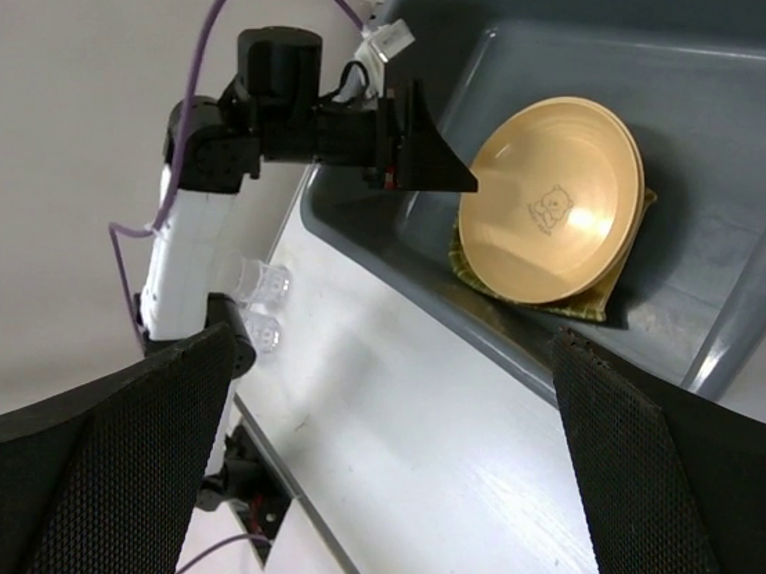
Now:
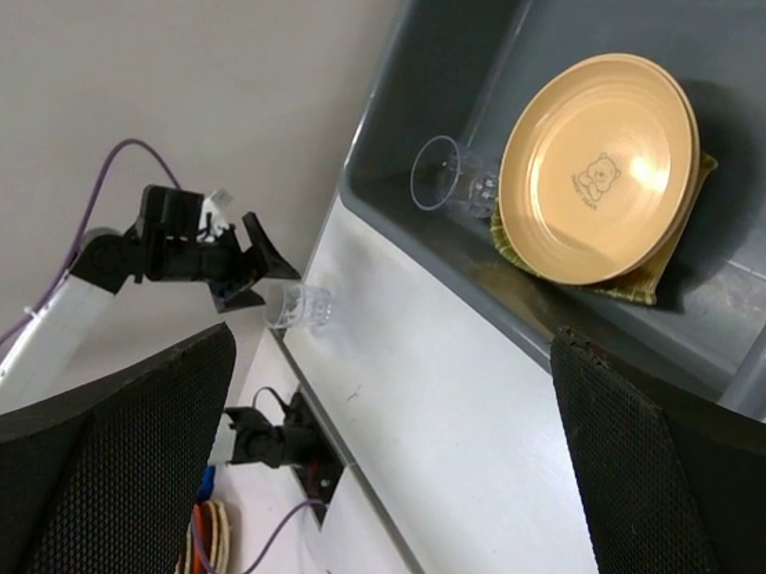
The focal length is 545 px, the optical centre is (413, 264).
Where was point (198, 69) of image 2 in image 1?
[153, 91]
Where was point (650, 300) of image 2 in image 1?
[600, 318]
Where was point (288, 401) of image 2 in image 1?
[230, 434]
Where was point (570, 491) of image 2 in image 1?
[527, 506]
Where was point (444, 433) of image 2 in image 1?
[398, 455]
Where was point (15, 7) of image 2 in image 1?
out of view
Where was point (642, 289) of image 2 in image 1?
[593, 308]
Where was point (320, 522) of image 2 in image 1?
[262, 560]
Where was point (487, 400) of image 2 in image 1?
[442, 420]
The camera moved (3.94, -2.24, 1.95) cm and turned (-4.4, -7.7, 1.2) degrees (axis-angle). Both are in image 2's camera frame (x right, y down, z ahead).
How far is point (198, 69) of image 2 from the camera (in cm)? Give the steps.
Match in image 1: (153, 91)
Lens distortion: small
Corrected for the turn = (153, 91) rotated by (4.4, 7.7, -1.2) degrees = (229, 59)
Disparity in x = 229 - 198 = 31 px
Pixels from centre = 229 - 413 = -184 px
Depth = (focal length * move right - pixels from centre * move ahead) / disparity = (545 * 3.94 - (-184) * 1.95) / 31 = (2147.3 - (-358.8)) / 31 = 2506.1 / 31 = 80.8 cm
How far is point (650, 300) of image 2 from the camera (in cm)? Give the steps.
Match in image 1: (600, 318)
Lens distortion: small
Corrected for the turn = (600, 318) rotated by (4.4, 7.7, -1.2) degrees = (686, 273)
Disparity in x = 686 - 650 = 36 px
Pixels from centre = 686 - 413 = 273 px
Depth = (focal length * move right - pixels from centre * move ahead) / disparity = (545 * 3.94 - 273 * 1.95) / 36 = (2147.3 - 532.35) / 36 = 1614.95 / 36 = 44.9 cm
